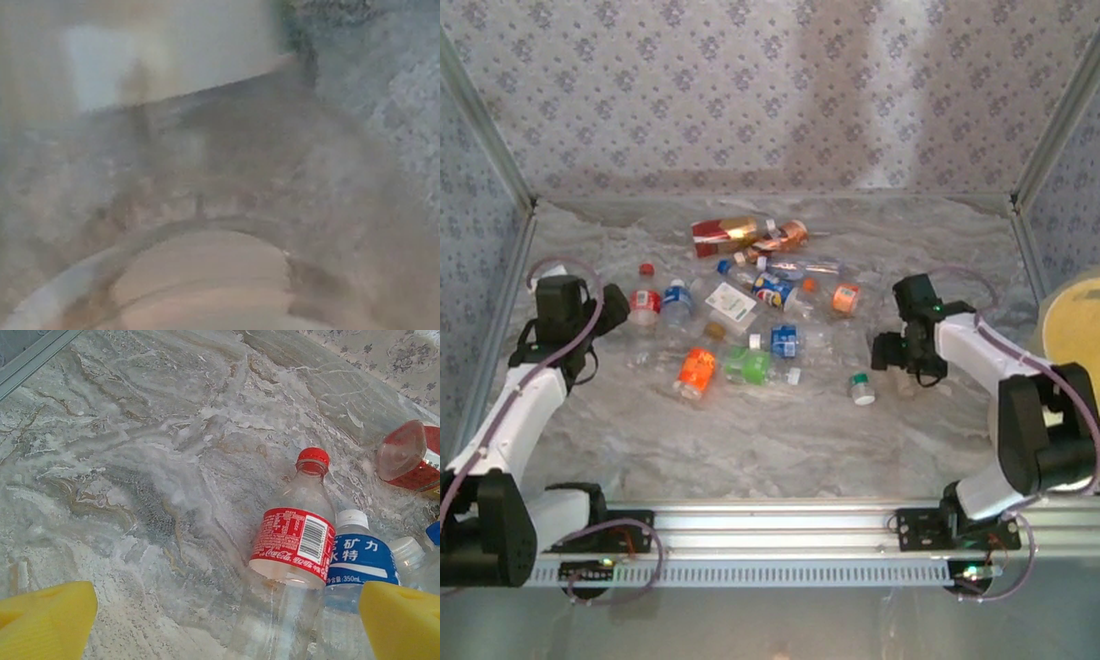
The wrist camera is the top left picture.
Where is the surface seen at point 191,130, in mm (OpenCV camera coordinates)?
(-5, -6, 114)

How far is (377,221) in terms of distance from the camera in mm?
114

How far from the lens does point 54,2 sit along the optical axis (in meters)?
0.113

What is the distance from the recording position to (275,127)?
114 millimetres

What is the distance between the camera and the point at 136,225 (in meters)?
0.114

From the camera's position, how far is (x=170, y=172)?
11.5cm

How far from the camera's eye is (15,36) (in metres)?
0.113

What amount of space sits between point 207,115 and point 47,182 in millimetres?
32

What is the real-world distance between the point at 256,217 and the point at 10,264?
0.047 m

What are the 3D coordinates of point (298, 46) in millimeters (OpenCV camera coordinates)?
(14, -20, 113)

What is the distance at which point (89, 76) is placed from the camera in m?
0.114

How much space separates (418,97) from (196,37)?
40 millimetres

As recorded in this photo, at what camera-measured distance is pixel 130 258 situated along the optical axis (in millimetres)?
108

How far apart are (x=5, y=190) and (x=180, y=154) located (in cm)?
3.3

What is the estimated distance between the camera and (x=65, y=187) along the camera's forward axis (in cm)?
11.5

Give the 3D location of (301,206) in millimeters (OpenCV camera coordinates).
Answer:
(14, 8, 113)

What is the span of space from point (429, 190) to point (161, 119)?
50 mm

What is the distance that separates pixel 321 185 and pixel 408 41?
0.029 meters
